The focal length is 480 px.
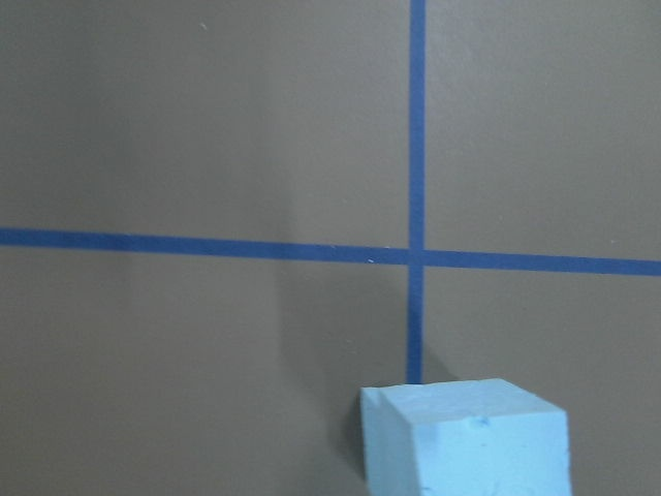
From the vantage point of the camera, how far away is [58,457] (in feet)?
0.972

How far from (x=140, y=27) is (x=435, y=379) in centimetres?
30.4

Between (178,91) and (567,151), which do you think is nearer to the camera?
(178,91)

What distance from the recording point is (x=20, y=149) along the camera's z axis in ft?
1.000

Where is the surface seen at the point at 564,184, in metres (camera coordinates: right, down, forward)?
(0.165, -0.046, 0.338)

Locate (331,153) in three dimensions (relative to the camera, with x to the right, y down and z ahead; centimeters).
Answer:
(0.0, -6.5, 32.4)

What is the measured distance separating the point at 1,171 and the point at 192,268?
0.135 m

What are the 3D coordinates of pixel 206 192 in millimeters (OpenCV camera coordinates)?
(-82, -38, 314)

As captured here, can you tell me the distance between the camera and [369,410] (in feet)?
0.979

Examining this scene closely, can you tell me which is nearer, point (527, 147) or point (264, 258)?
point (264, 258)

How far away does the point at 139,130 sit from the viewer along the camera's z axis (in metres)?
0.312

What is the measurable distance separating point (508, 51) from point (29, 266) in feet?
1.157

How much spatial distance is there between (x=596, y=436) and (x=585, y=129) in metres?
0.215

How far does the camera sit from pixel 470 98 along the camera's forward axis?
33.5 centimetres

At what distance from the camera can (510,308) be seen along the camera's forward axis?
32.8cm

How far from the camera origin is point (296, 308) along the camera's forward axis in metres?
0.315

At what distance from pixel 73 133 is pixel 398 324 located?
245mm

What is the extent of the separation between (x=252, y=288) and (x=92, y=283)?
100 mm

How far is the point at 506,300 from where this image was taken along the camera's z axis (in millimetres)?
328

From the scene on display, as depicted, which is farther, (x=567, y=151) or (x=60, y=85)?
(x=567, y=151)

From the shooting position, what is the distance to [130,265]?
1.005ft
